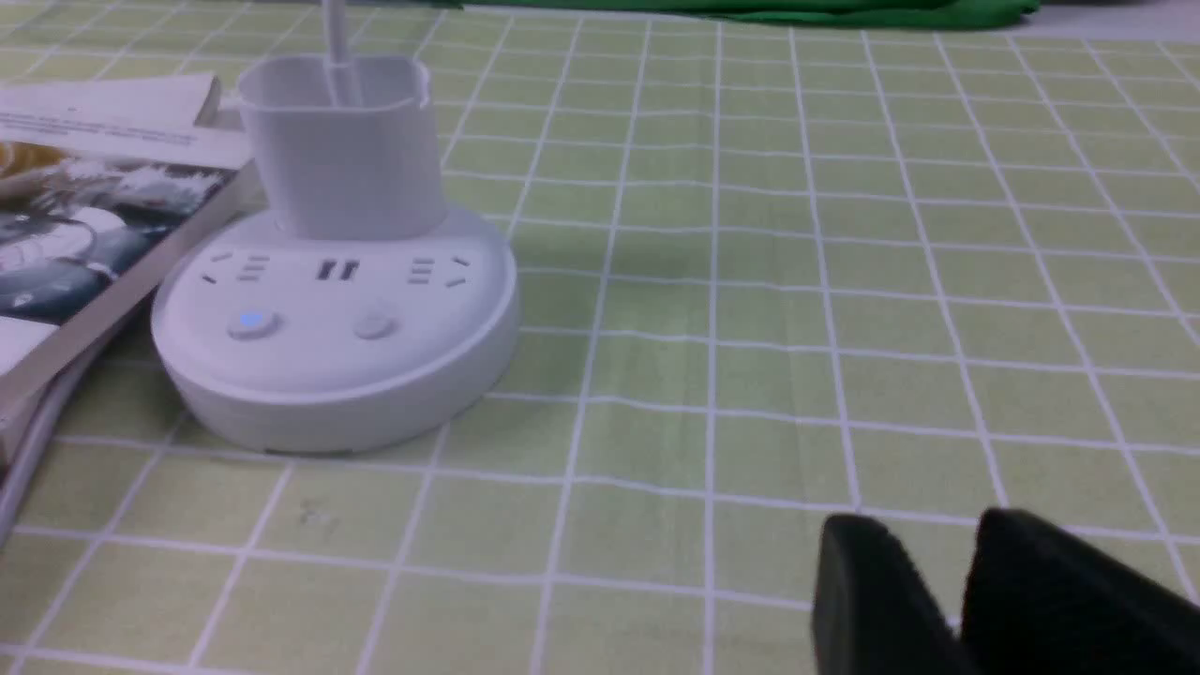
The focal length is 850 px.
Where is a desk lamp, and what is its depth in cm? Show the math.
Pixel: (329, 356)
Opposite edges: (242, 104), (400, 442)
Apparent size = sqrt((400 - 242)**2 + (442 - 104)**2) = 373 px
Actual size ~ 13.5 cm
Distance from the camera = focal length * actual size / apparent size = 850 * 13.5 / 373 = 30.8 cm
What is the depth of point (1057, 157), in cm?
47.0
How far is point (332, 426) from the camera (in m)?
0.28
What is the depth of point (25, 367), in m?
0.27
